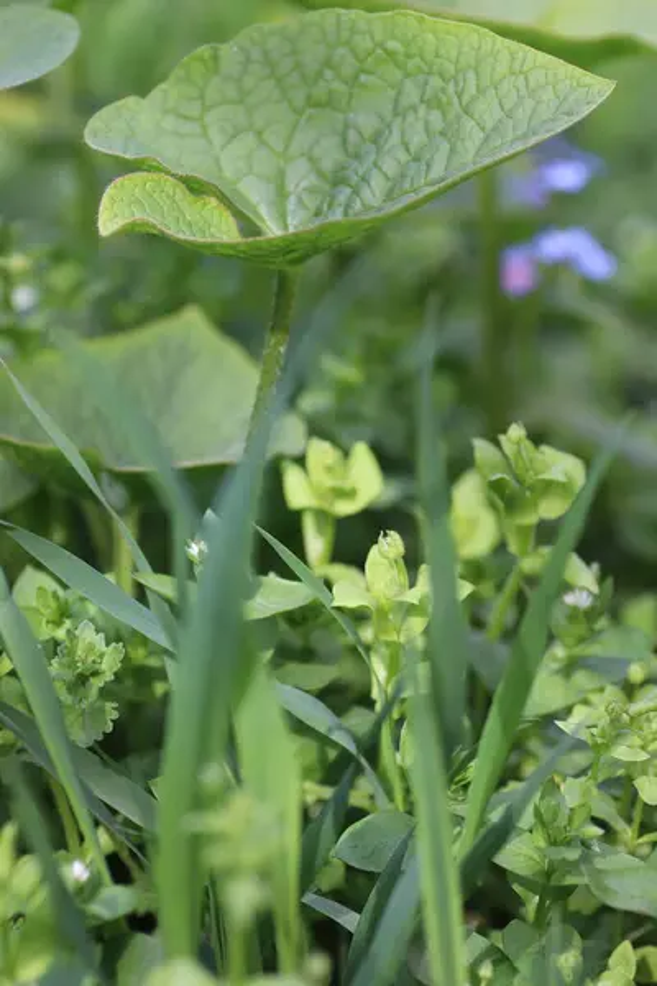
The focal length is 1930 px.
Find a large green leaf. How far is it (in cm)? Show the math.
Position in the image: (327, 129)
Endpoints: (110, 188), (603, 79)
Span in the image = √((603 − 110)² + (188 − 79)²) = 505 px
Physical span ≈ 8.6 cm
Distance from the camera = focal length × physical span ÷ span in the image = 1930 × 8.6 ÷ 505 = 32.9 cm
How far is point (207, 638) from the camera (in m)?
0.24
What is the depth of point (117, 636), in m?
0.31
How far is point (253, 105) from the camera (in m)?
0.34
